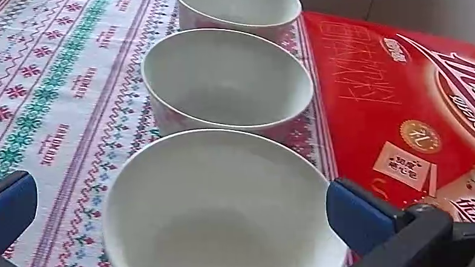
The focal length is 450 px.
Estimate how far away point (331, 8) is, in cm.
127.2
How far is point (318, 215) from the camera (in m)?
0.20
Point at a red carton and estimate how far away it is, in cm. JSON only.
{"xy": [455, 127], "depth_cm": 35.4}
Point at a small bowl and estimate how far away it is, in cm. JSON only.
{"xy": [236, 80], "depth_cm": 32.1}
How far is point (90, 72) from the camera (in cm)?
35.7
